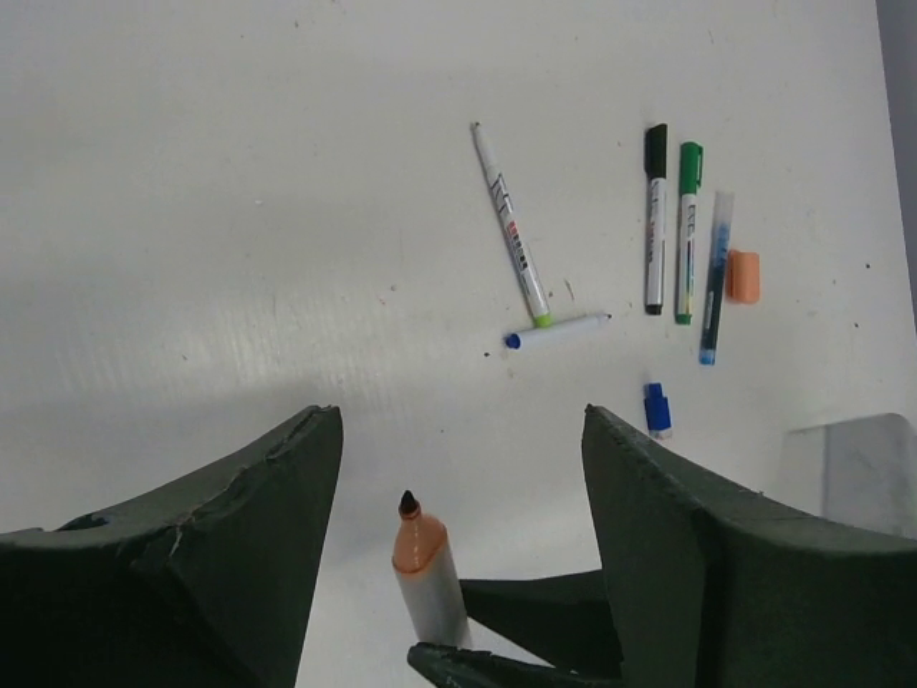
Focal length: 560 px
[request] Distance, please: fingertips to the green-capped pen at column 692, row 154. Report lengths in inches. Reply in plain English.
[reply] 14.5 in in a straight line.
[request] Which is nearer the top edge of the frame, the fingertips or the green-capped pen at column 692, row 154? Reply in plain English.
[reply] The green-capped pen at column 692, row 154 is nearer the top of the frame than the fingertips.
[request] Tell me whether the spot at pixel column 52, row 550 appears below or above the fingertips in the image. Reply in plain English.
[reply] The spot at pixel column 52, row 550 appears below the fingertips in the image.
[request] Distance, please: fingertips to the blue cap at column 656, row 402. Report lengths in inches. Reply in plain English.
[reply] 11.4 in in a straight line.
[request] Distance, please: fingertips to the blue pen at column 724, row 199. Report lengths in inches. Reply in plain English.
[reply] 15.8 in in a straight line.
